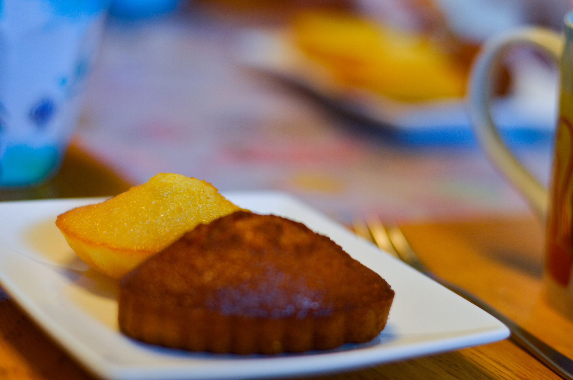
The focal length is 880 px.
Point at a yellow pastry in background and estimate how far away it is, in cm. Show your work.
Location: (140, 221)
Edge pixels: (69, 245), (219, 193)
Size in pixels = √((219 - 69)² + (245 - 193)²) = 159 px
Physical size ≈ 4.5 cm
Depth = focal length · physical size / size in pixels = 880 · 4.5 / 159 = 24.9 cm
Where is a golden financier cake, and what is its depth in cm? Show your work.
Location: (252, 291)
Edge pixels: (121, 289), (392, 291)
Size in pixels = √((392 - 121)² + (291 - 289)²) = 271 px
Physical size ≈ 7.0 cm
Depth = focal length · physical size / size in pixels = 880 · 7.0 / 271 = 22.7 cm
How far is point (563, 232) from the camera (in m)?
0.297
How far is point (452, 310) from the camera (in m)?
0.250
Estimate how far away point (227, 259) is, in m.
0.231
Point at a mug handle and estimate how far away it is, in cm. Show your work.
Location: (485, 115)
Edge pixels: (503, 33), (543, 220)
Size in pixels = √((543 - 503)² + (220 - 33)²) = 191 px
Physical size ≈ 7.5 cm
Depth = focal length · physical size / size in pixels = 880 · 7.5 / 191 = 34.6 cm
